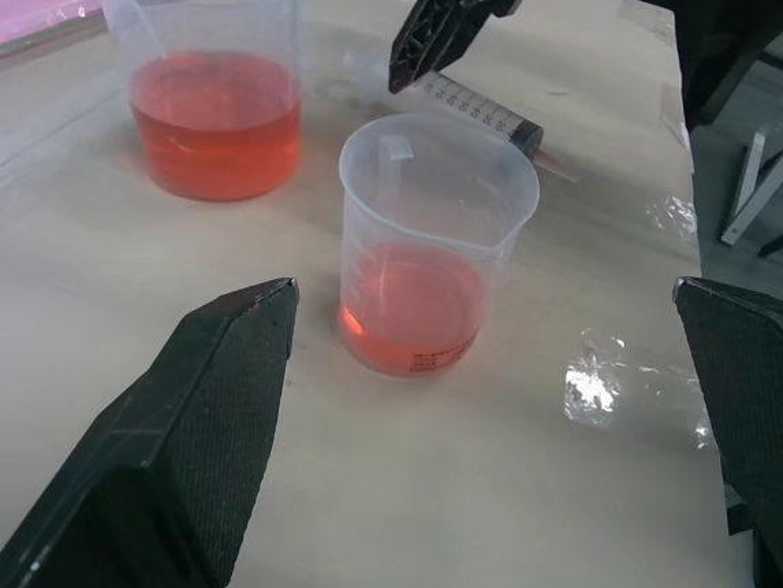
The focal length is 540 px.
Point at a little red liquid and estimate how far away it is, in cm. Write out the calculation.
Position in the image: (205, 121)
Edge pixels: (138, 126), (298, 126)
Size in the image = 298 - 138 = 160 px
Physical size ≈ 7.4 cm
Distance = focal length × physical size / size in the image = 540 × 7.4 / 160 = 25.0 cm
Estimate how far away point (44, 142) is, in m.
0.273
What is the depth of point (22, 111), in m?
0.287
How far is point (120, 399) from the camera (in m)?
0.063
